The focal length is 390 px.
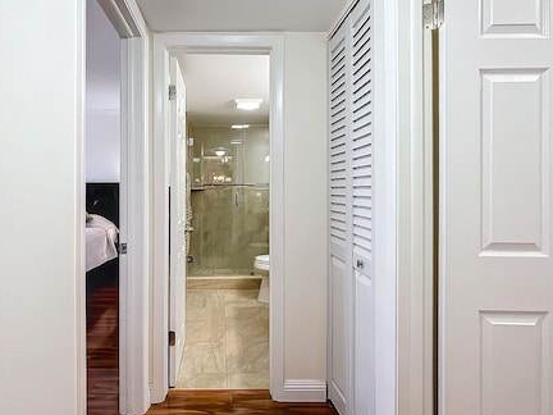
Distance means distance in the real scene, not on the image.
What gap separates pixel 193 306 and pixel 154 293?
1.94 metres

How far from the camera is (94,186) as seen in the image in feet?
16.6

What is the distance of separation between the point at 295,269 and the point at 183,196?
3.47 ft

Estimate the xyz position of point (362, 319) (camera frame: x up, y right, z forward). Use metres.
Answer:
(-0.51, 0.38, 1.86)

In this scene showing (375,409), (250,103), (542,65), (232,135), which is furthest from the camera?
(232,135)

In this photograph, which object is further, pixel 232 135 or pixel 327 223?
pixel 232 135

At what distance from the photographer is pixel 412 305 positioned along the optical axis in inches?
58.5

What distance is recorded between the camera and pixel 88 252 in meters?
3.76

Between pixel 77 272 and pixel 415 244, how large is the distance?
3.76ft

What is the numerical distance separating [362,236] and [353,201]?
20cm

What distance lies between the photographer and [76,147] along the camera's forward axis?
3.62 ft

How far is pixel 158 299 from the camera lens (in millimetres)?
2266

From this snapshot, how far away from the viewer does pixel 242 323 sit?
11.9ft

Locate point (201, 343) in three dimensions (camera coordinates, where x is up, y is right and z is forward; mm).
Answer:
(-1088, -612, 3112)

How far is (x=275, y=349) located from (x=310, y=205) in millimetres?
890

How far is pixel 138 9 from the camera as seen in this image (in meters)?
1.92

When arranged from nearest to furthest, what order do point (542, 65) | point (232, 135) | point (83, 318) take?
1. point (83, 318)
2. point (542, 65)
3. point (232, 135)

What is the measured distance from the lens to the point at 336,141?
2.24 m

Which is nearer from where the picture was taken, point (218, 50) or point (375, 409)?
point (375, 409)

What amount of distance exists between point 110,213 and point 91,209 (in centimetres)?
26

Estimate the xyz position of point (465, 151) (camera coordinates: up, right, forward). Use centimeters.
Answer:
(19, 63, 140)

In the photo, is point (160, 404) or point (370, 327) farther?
point (160, 404)

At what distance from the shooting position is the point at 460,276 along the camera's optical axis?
1.43 metres
